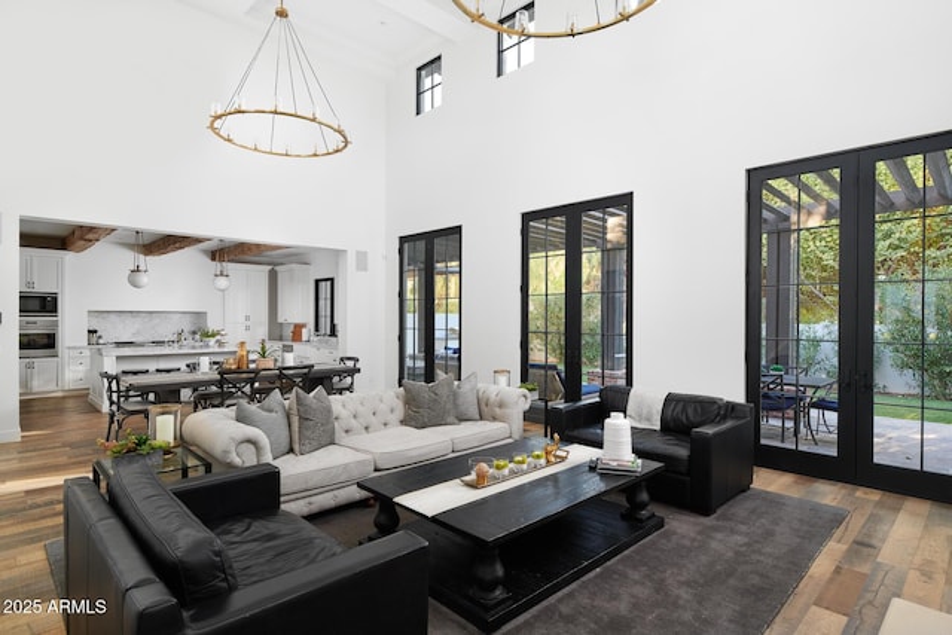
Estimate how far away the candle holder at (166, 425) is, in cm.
331.4
